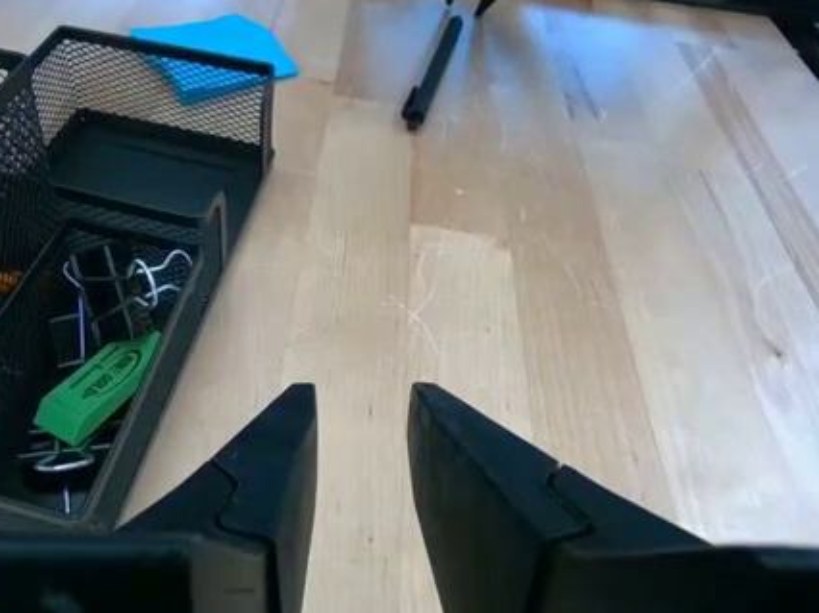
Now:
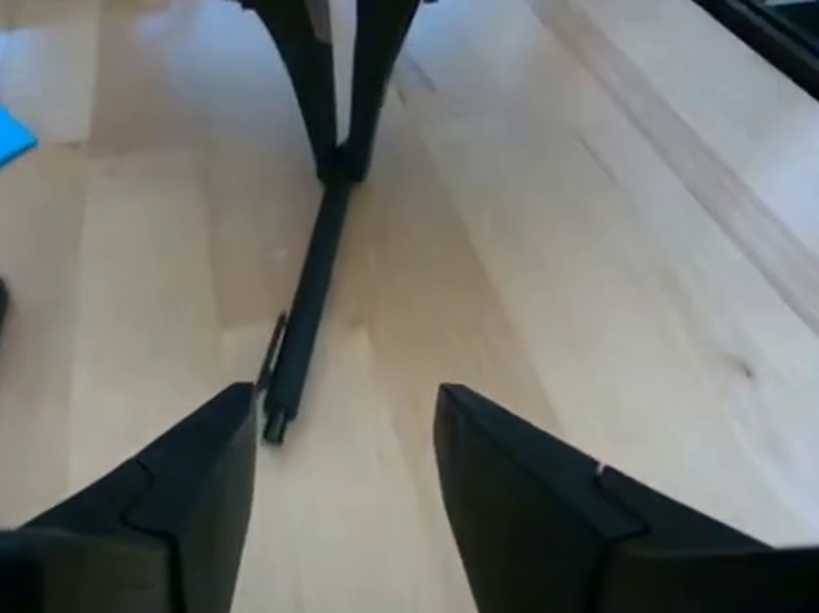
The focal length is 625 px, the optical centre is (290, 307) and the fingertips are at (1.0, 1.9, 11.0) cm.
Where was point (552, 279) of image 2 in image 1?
[653, 263]
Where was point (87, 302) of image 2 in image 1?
[322, 183]
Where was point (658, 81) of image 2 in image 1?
[783, 158]
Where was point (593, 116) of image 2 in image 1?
[718, 165]
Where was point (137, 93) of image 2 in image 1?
[373, 59]
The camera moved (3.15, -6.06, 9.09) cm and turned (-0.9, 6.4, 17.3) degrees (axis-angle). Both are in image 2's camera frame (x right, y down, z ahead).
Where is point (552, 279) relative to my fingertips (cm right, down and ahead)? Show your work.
Same point in image 1: (653, 263)
Lens distortion: small
Without the rotation = (653, 263) rotated by (0.9, -6.4, -17.3) degrees = (538, 165)
Shift in y = 165 - 279 = -114 px
Pixels from centre = 165 - 307 = -142 px
Depth = (focal length * move down - pixels from centre * move ahead) / shift = (625 * (-6.06) - (-142) * 9.09) / (-114) = (-3787.5 - (-1290.78)) / (-114) = -2496.72 / (-114) = 21.9 cm
Right of the camera = (x - centre x) * depth / focal length = (552 - 290) * 21.9 / 625 = 9.2 cm
Down from the camera = (y - centre y) * depth / focal length = (279 - 307) * 21.9 / 625 = -1.0 cm
From the fingertips = (right, down, depth) - fingertips = (9.2, -1.0, 21.9) - (1.0, 1.9, 11.0) = (8.2, -2.9, 10.9) cm
Is that point where the fingertips would close? no
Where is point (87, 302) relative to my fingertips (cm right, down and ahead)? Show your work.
Same point in image 1: (322, 183)
Lens distortion: small
Without the rotation = (322, 183) rotated by (0.9, -6.4, -17.3) degrees = (213, 179)
Shift in x = 213 - 87 = 126 px
Pixels from centre = 213 - 290 = -77 px
Depth = (focal length * move right - pixels from centre * move ahead) / shift = (625 * 3.15 - (-77) * 9.09) / 126 = (1968.75 - (-699.93)) / 126 = 2668.68 / 126 = 21.2 cm
Right of the camera = (x - centre x) * depth / focal length = (87 - 290) * 21.2 / 625 = -6.9 cm
Down from the camera = (y - centre y) * depth / focal length = (302 - 307) * 21.2 / 625 = -0.2 cm
From the fingertips = (right, down, depth) - fingertips = (-6.9, -0.2, 21.2) - (1.0, 1.9, 11.0) = (-7.9, -2.1, 10.2) cm
Is that point where the fingertips would close? no
